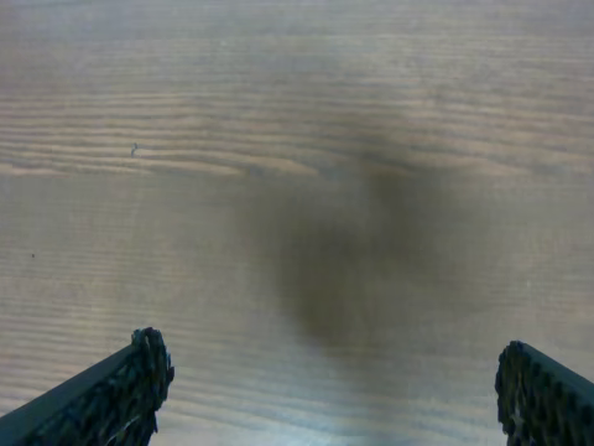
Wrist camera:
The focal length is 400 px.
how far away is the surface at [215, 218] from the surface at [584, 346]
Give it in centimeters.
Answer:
26.9 cm
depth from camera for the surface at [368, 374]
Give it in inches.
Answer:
10.1 in
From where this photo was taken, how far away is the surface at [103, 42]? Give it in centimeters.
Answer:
40.2 cm
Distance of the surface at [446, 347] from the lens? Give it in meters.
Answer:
0.254 m
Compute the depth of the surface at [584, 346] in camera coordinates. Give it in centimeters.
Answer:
23.9 cm
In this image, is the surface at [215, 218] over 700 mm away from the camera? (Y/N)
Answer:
N
